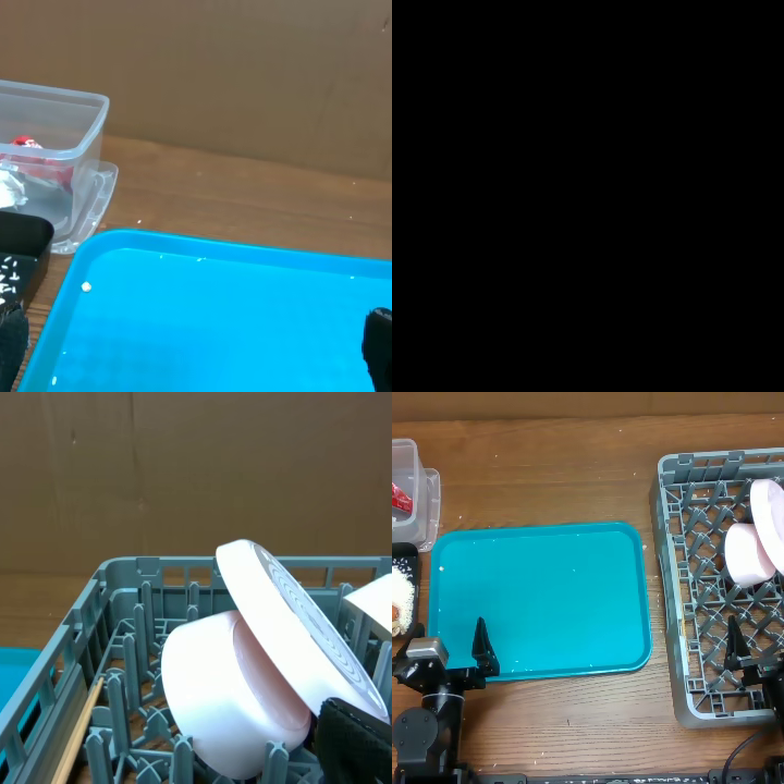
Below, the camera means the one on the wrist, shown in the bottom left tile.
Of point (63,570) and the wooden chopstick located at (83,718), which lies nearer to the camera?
Going with the wooden chopstick located at (83,718).
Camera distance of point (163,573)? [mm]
It's about 439 mm away.
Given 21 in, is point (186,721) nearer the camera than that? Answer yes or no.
yes
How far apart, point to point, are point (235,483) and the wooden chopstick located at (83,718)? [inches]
My estimate is 16.7 in.
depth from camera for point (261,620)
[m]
It's roughly 0.216 m from the lens.
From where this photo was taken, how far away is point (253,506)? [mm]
587 mm, roughly.
